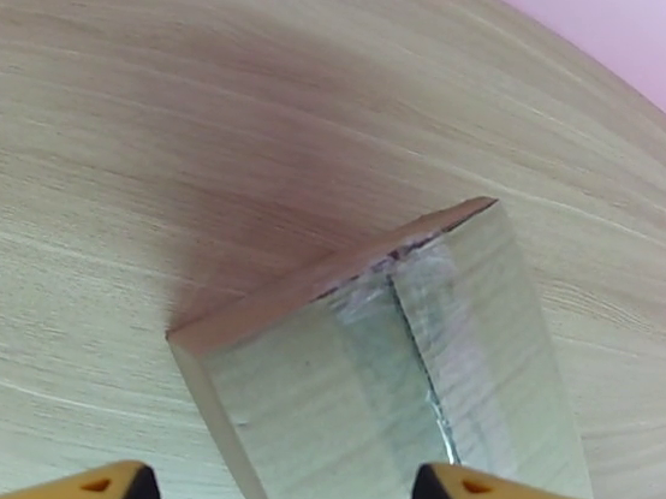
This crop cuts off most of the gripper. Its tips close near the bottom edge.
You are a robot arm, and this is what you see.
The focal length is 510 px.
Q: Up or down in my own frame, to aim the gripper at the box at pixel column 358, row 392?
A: down
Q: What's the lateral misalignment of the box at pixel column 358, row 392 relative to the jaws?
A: right: 2.3cm
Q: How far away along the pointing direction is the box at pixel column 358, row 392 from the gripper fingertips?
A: 5.9cm
